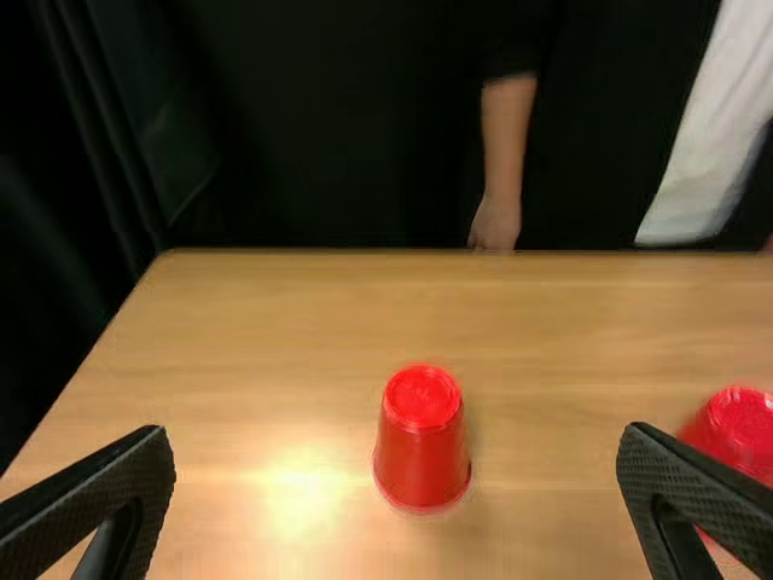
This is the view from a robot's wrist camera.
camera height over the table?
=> It's 41.9 cm up.
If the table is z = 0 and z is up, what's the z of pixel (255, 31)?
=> It's 28.1 cm up.
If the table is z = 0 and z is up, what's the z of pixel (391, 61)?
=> It's 23.8 cm up.
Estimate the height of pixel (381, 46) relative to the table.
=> It's 25.7 cm up.
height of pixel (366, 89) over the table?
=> It's 20.7 cm up.
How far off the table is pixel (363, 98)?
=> Its height is 19.5 cm.
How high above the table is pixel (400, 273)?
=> Its height is 0.0 cm.
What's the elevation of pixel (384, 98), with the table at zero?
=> It's 19.4 cm up.
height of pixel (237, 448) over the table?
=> It's 0.0 cm up.
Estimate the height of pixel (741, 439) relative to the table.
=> Its height is 9.6 cm.
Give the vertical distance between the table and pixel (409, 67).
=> Its height is 23.0 cm.
